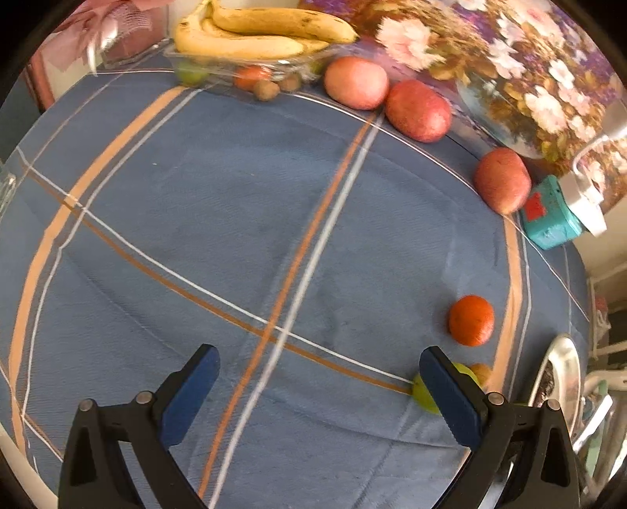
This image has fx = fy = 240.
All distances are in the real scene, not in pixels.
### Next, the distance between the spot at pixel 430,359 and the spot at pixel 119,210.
226 mm

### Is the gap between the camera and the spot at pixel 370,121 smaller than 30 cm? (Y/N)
Y

